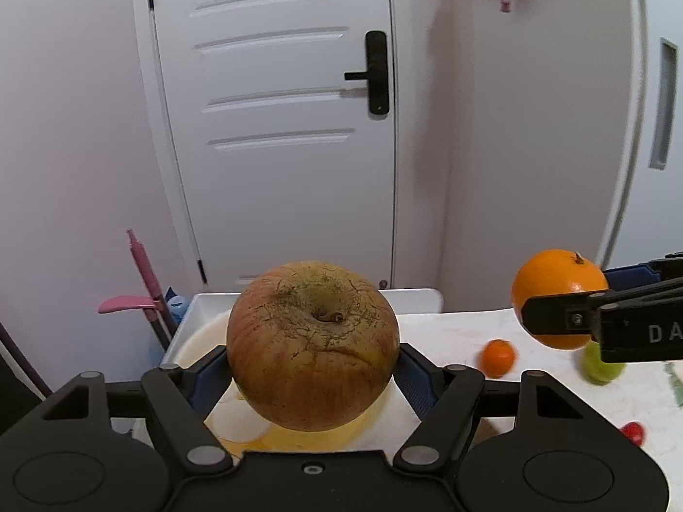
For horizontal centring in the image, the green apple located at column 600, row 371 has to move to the left.
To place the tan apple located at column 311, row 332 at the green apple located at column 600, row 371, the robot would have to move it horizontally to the right in the image.
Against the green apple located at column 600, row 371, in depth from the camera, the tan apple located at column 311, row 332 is closer.
